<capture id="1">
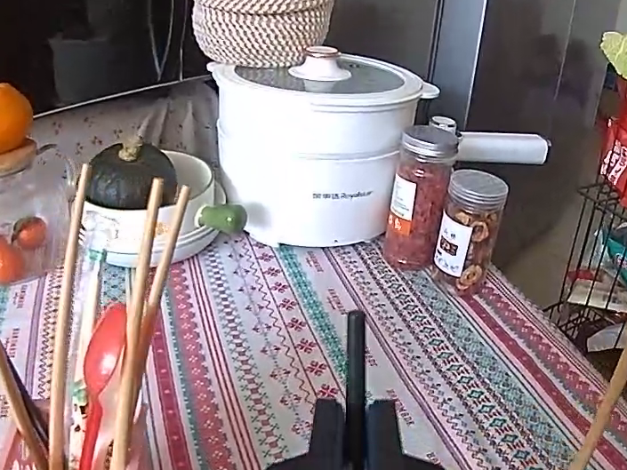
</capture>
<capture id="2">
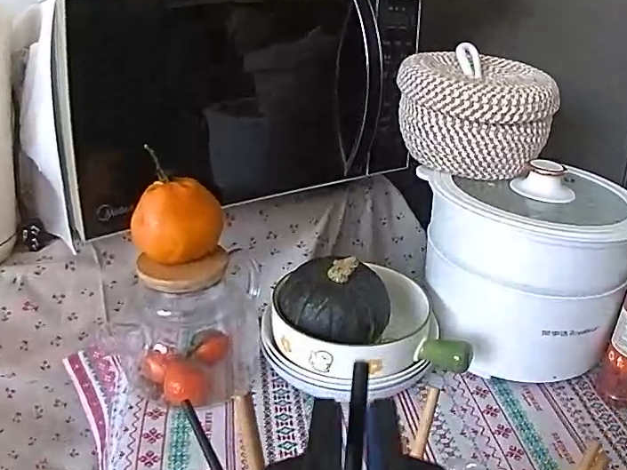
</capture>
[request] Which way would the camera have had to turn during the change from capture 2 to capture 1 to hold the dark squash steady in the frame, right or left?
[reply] left
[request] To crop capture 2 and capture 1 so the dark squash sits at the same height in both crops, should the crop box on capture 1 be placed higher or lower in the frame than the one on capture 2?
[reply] higher
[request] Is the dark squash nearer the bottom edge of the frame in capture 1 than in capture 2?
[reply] no
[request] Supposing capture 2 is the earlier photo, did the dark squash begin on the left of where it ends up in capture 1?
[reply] no
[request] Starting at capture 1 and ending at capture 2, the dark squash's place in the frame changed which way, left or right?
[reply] right
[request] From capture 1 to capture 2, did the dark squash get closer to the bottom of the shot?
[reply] yes
